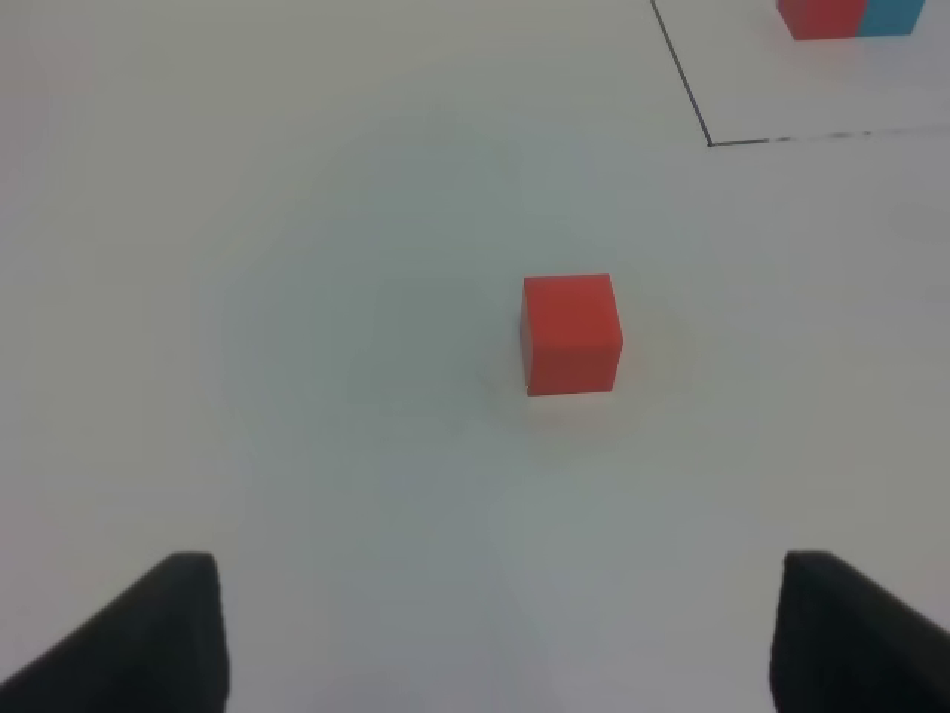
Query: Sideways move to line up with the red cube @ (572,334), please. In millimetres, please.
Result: right 35 millimetres
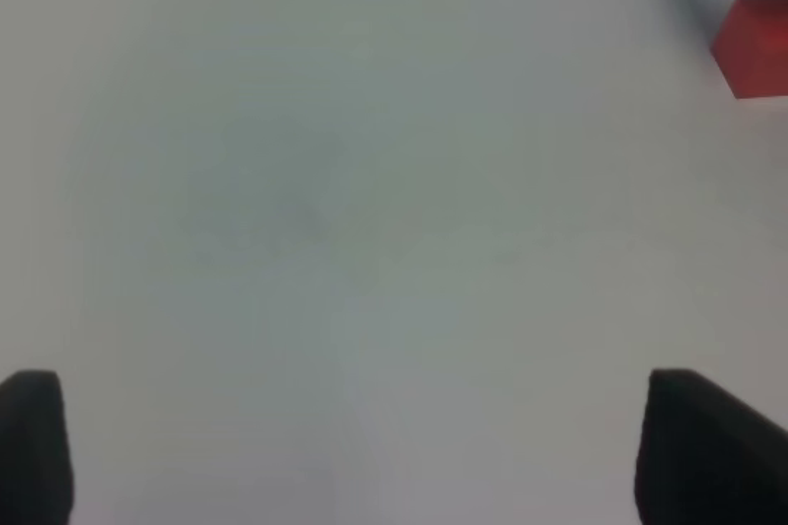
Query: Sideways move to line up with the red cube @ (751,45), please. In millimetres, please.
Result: right 214 millimetres
